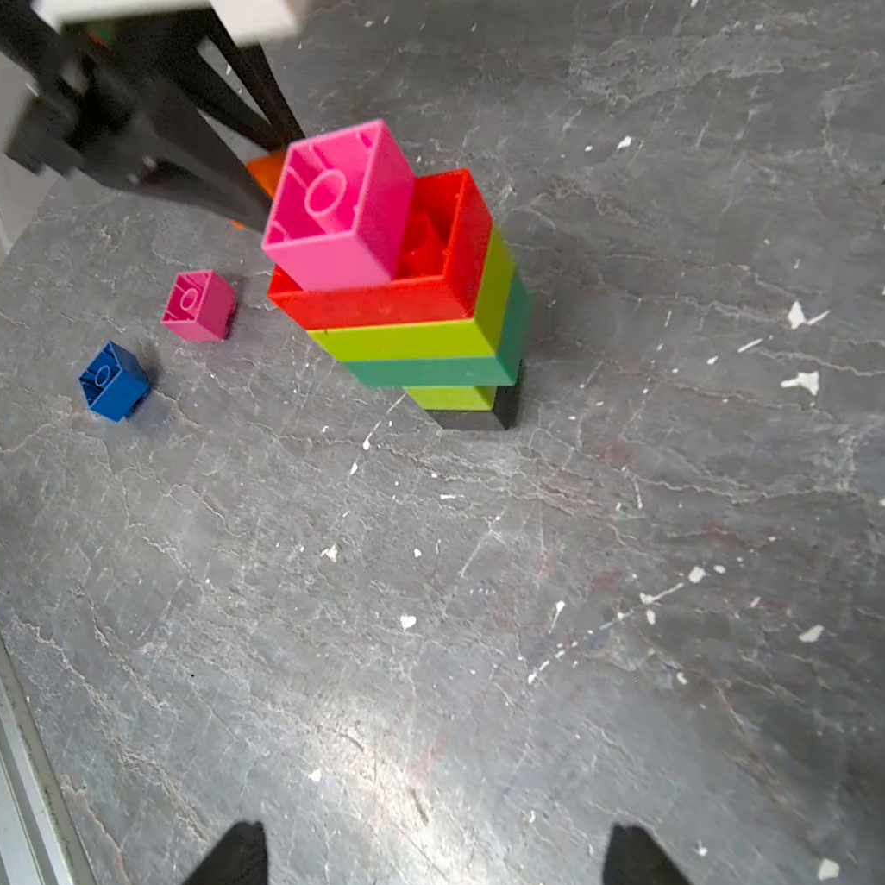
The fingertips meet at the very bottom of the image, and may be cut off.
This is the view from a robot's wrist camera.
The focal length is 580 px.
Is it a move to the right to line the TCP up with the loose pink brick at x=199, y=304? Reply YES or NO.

NO

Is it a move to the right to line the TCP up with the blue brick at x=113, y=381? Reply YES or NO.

NO

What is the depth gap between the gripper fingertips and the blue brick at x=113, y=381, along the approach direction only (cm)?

Approx. 28.5 cm.

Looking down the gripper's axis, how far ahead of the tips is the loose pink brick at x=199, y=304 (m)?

About 0.291 m, forward only.

